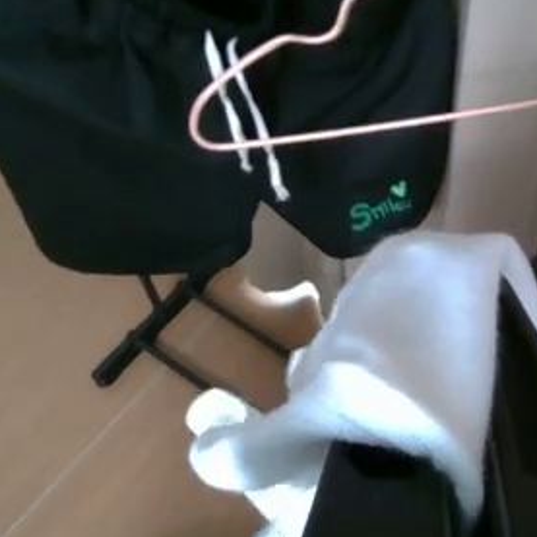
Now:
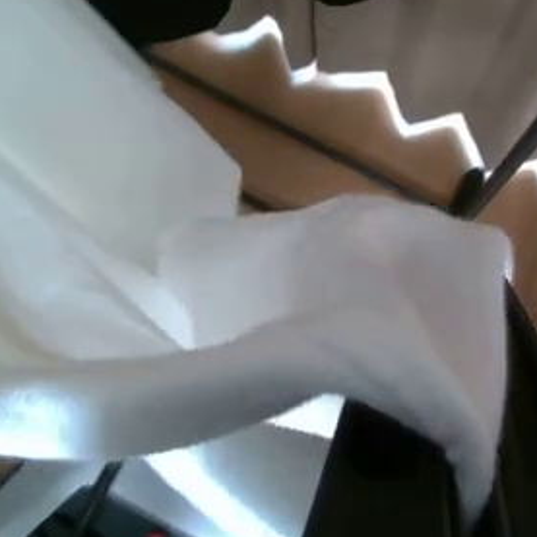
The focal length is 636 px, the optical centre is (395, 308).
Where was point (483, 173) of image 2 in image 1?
hidden
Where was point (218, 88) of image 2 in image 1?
[259, 335]
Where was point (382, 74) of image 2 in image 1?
hidden
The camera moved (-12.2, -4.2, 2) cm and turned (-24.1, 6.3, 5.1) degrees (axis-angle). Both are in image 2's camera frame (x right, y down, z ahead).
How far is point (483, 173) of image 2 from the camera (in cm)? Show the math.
In image 1: hidden, so can't triangulate
Depth by eye ≈ 131.7 cm
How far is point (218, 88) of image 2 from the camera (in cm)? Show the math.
In image 1: (259, 335)
Lens distortion: small
Without the rotation = (259, 335) rotated by (24.1, -6.3, -5.1) degrees = (161, 69)
Disparity in x = 161 − 218 = -57 px
Pixels from centre = 161 − 395 = -234 px
Depth = (focal length × move right − pixels from centre × move ahead) ÷ disparity = (636 × (-12.2) − (-234) × 2) ÷ (-57) = (-7759.2 − (-468)) ÷ (-57) = -7291.2 ÷ (-57) = 127.9 cm
